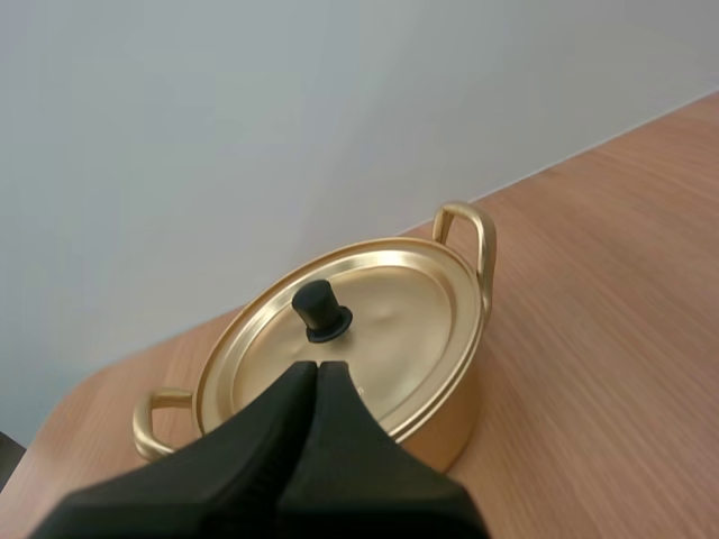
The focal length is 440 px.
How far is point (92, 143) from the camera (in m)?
0.36
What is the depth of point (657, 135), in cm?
39.4
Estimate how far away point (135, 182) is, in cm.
37.8
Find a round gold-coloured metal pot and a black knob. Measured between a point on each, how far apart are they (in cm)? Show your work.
Round gold-coloured metal pot: pixel (420, 303), depth ≈ 23.5 cm
Black knob: pixel (326, 319), depth ≈ 22.9 cm
Gap in the image plane ≈ 5.1 cm
Depth gap = 23.5 - 22.9 = 0.6 cm
Straight-line distance = √(gap in the image plane² + depth gap²) = √(5.1² + 0.6²) = 5.1 cm
